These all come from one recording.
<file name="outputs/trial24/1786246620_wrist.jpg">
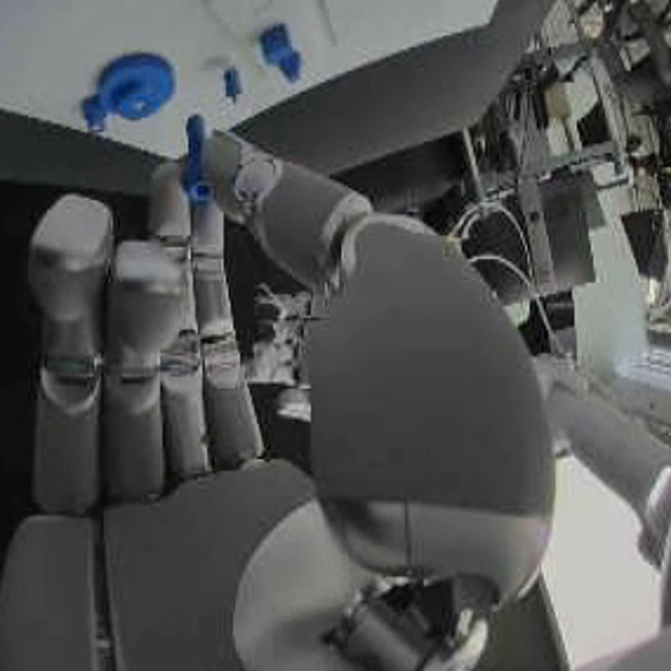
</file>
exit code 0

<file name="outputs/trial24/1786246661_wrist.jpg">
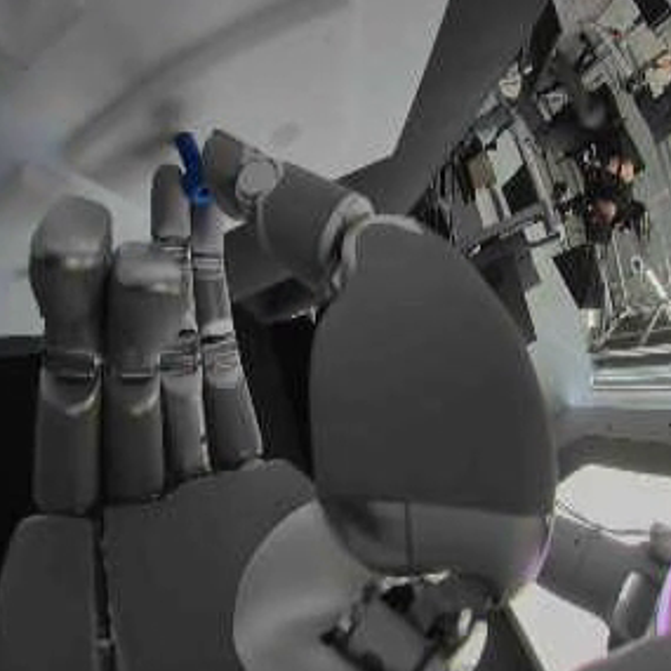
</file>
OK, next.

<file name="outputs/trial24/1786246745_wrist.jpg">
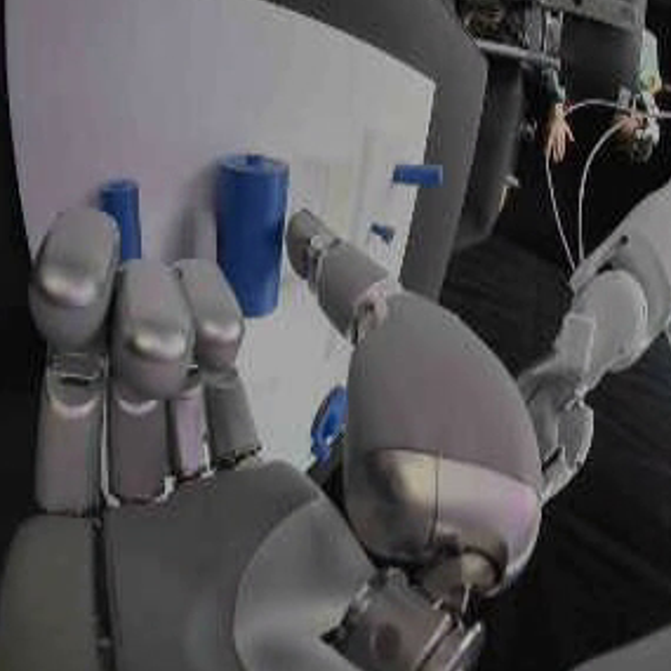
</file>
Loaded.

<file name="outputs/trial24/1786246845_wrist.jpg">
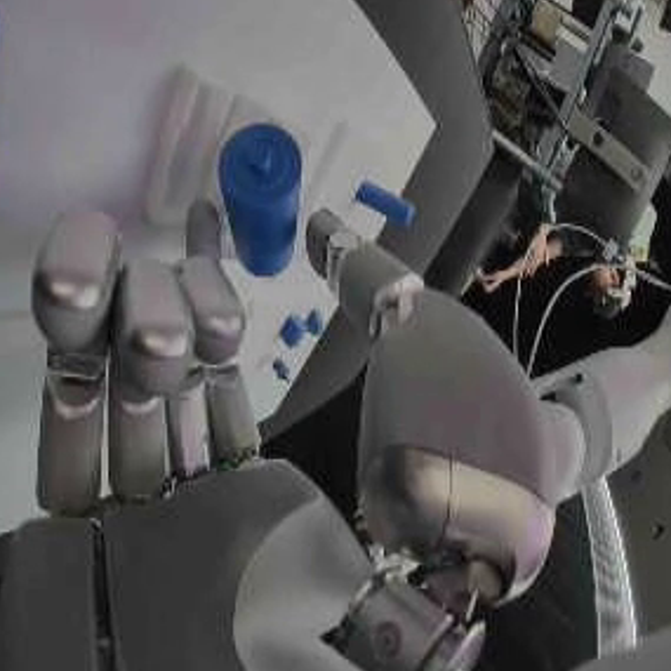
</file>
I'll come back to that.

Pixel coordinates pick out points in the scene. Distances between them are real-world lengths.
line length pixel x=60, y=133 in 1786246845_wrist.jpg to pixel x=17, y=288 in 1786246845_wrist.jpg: 0.061 m
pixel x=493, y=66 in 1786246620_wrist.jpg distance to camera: 0.348 m
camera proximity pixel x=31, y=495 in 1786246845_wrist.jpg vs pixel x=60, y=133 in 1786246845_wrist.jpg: pixel x=60, y=133 in 1786246845_wrist.jpg
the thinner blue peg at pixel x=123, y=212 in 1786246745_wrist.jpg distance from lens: 0.082 m
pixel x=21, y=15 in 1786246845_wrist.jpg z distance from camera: 0.039 m
